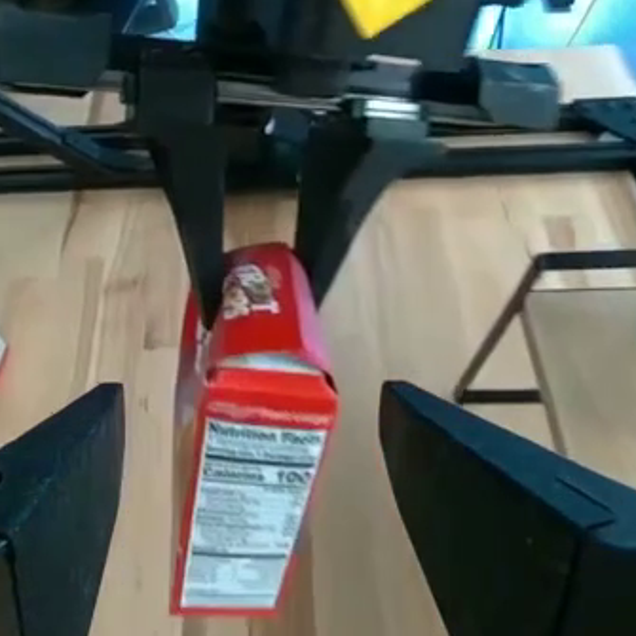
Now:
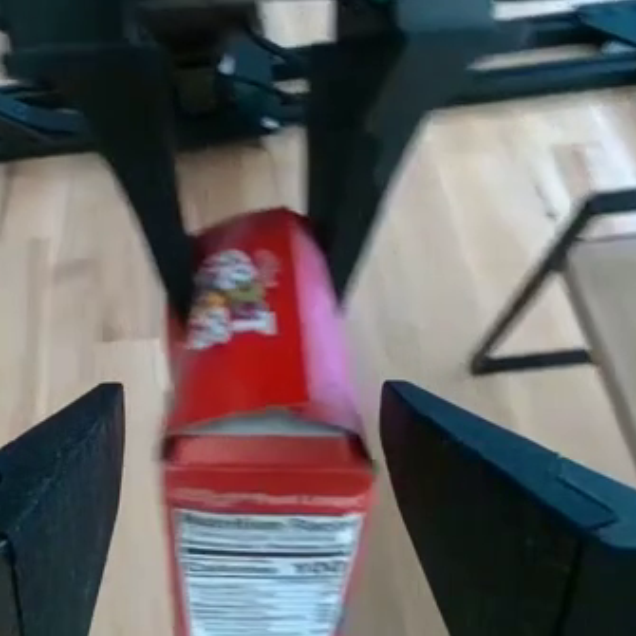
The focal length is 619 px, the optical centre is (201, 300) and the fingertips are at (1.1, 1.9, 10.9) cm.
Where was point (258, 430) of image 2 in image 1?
[266, 365]
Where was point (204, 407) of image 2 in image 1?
[230, 350]
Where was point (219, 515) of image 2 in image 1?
[234, 425]
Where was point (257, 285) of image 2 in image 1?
[267, 286]
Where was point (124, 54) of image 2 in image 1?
[203, 127]
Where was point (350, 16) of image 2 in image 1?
[339, 123]
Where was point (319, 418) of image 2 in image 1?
[307, 361]
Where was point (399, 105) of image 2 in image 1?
[365, 184]
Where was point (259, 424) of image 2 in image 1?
[266, 361]
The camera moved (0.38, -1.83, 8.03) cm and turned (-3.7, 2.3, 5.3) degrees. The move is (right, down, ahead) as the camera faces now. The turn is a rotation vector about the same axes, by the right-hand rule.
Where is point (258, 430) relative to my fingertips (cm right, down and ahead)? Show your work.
In image 1: (266, 365)
Lens distortion: small
With the camera's turn undone = (266, 365) rotated by (3.7, -2.3, -5.3) degrees = (245, 320)
Parallax in y = 320 - 430 = -110 px
Pixels from centre = 320 - 300 = 20 px
Depth = (focal length * move down - pixels from centre * move ahead) / parallax = (619 * (-1.83) - 20 * 8.03) / (-110) = (-1132.77 - 160.6) / (-110) = -1293.37 / (-110) = 11.8 cm
Right of the camera = (x - centre x) * depth / focal length = (258 - 201) * 11.8 / 619 = 1.1 cm
Down from the camera = (y - centre y) * depth / focal length = (430 - 300) * 11.8 / 619 = 2.5 cm
Offset = (right, down, depth) - fingertips = (1.1, 2.5, 11.8) - (1.1, 1.9, 10.9) = (0.0, 0.6, 0.9) cm
Between the fingers? maybe
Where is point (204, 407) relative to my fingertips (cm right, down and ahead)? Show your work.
In image 1: (230, 350)
Lens distortion: small
With the camera's turn undone = (230, 350) rotated by (3.7, -2.3, -5.3) degrees = (208, 308)
Parallax in y = 308 - 407 = -99 px
Pixels from centre = 308 - 300 = 8 px
Depth = (focal length * move down - pixels from centre * move ahead) / parallax = (619 * (-1.83) - 8 * 8.03) / (-99) = (-1132.77 - 64.24) / (-99) = -1197.01 / (-99) = 12.1 cm
Right of the camera = (x - centre x) * depth / focal length = (204 - 201) * 12.1 / 619 = 0.1 cm
Down from the camera = (y - centre y) * depth / focal length = (407 - 300) * 12.1 / 619 = 2.1 cm
Offset = (right, down, depth) - fingertips = (0.1, 2.1, 12.1) - (1.1, 1.9, 10.9) = (-1.0, 0.2, 1.2) cm
Between the fingers? maybe
